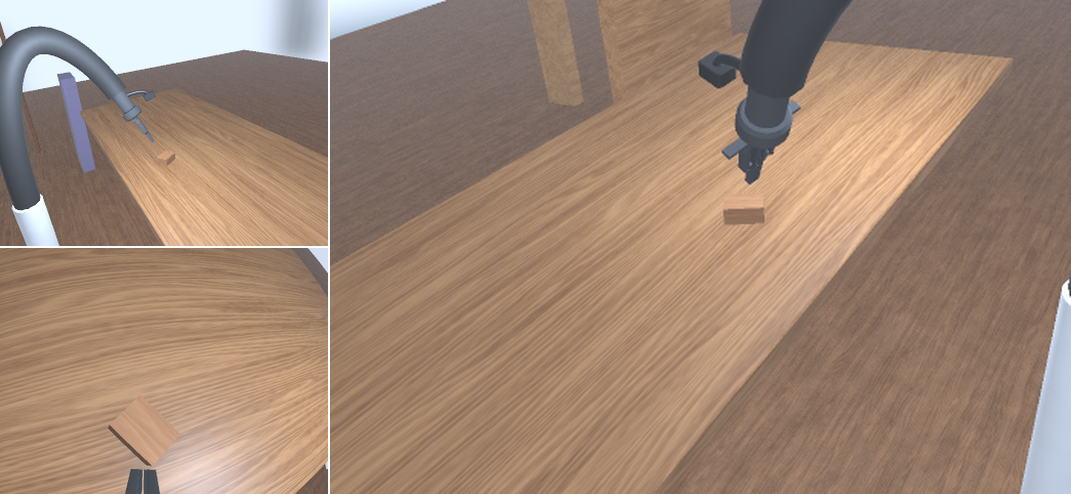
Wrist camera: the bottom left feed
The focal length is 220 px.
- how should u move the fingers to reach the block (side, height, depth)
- 0.0 centimeters right, 0.7 centimeters up and 7.0 centimeters forward to get there.
